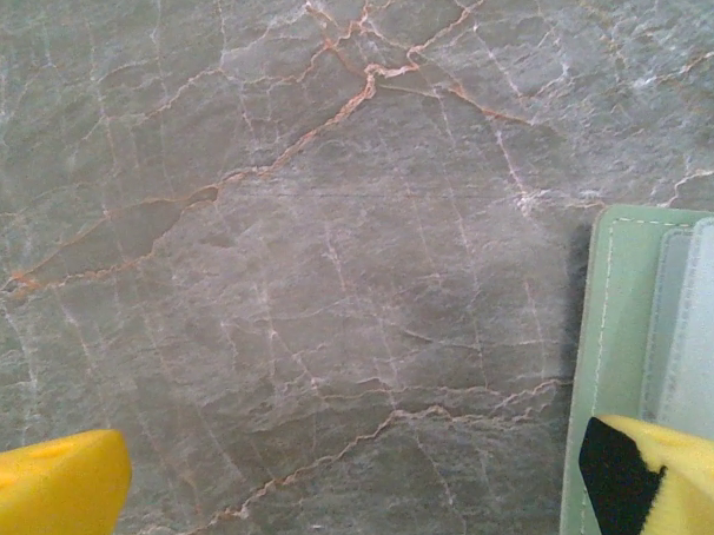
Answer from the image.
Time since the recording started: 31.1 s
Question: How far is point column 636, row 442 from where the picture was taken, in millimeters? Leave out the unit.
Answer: 78

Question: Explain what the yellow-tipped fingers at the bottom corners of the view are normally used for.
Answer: They are normally used for gripping and holding objects.

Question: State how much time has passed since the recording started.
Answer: 31.1 seconds

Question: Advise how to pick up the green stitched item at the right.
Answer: Grip it gently by its edge so that its cover isn't scratched or bent.

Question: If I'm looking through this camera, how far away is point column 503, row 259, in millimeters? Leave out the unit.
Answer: 115

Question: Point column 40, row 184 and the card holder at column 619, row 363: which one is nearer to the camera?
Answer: card holder at column 619, row 363

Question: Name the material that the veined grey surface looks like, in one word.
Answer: Stone

